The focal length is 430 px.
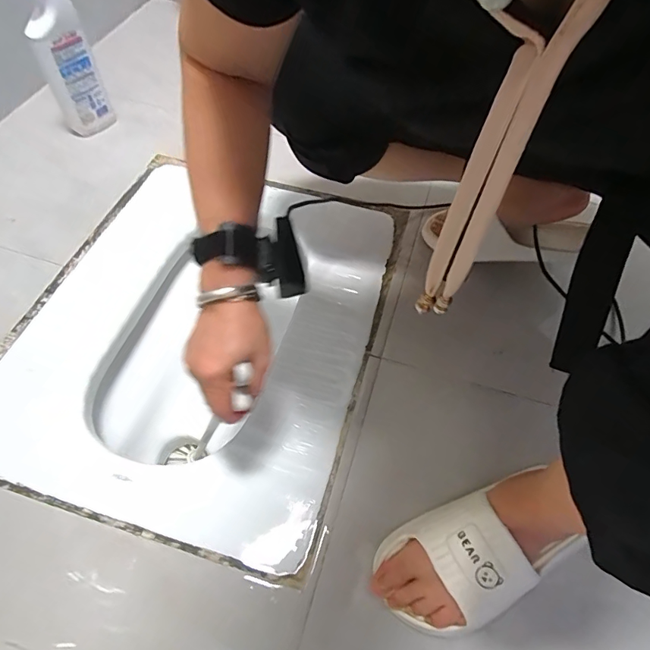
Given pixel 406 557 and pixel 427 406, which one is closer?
pixel 406 557

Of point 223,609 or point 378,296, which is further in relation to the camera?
point 378,296

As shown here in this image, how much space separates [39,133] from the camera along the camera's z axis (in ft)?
2.550

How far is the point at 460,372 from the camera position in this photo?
21.91 inches

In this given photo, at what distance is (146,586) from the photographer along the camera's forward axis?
39.9 centimetres

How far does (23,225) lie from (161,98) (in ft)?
2.059

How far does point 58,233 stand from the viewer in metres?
0.680

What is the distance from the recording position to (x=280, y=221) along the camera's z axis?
0.409 metres

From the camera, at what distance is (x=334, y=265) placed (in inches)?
25.02

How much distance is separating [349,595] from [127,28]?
1.212 metres

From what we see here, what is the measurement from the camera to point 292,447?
19.34 inches

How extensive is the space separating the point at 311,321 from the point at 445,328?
0.600ft

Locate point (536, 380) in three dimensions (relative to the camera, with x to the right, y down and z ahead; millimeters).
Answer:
(261, 70, 532)

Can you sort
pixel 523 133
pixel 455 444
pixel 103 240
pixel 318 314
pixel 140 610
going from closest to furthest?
pixel 523 133 → pixel 140 610 → pixel 455 444 → pixel 318 314 → pixel 103 240

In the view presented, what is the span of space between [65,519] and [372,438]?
1.100 feet

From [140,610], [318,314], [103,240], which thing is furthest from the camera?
[103,240]

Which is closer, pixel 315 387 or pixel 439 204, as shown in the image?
pixel 315 387

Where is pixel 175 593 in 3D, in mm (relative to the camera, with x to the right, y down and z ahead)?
(-143, 258, 399)

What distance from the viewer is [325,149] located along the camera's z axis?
0.515 m

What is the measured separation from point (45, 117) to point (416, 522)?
897 millimetres

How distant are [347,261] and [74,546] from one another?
48.1 centimetres

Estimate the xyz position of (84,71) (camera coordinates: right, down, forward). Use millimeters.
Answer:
(-381, -399, 712)

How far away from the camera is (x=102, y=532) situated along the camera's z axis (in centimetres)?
42.7
